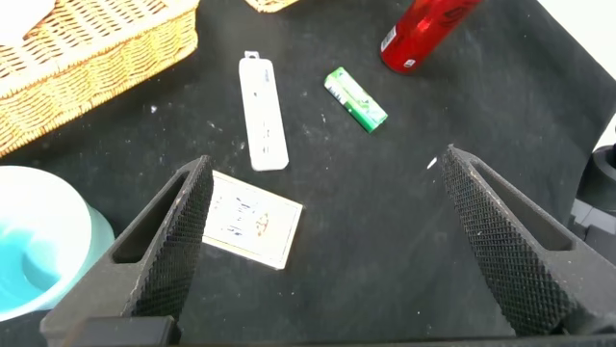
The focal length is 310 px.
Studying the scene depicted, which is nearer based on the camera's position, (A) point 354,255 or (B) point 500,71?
(A) point 354,255

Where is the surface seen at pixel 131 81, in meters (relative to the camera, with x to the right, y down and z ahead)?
(-0.160, -0.085, 0.291)

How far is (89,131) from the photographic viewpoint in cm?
27.1

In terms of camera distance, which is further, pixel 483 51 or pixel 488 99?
pixel 483 51

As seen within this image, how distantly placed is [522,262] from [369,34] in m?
0.406

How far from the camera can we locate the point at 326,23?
407 millimetres

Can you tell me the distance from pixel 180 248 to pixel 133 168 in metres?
0.220

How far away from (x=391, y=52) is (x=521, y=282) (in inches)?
14.63

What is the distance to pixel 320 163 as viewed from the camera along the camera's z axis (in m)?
0.336

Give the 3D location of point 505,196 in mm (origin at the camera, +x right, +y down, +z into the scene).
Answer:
(64, 8, 97)

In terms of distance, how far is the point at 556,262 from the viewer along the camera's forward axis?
2.95 inches

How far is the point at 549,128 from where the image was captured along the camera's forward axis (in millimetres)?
481

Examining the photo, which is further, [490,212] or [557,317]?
[490,212]

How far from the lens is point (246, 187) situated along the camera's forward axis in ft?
0.931

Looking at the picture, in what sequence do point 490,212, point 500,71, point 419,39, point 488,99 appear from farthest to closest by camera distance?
point 500,71, point 488,99, point 419,39, point 490,212

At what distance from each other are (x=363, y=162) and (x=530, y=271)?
0.910 feet

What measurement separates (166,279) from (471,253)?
14.58 inches

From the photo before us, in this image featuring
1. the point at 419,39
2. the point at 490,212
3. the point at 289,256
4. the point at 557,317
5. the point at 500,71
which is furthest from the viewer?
the point at 500,71

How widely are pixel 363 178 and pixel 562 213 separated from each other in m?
0.314

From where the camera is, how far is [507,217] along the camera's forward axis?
0.087 metres

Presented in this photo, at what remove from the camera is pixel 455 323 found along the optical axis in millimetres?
325

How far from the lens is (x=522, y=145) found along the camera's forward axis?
0.450 metres

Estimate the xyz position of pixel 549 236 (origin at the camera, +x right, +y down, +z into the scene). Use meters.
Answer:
(0.068, 0.018, 0.084)
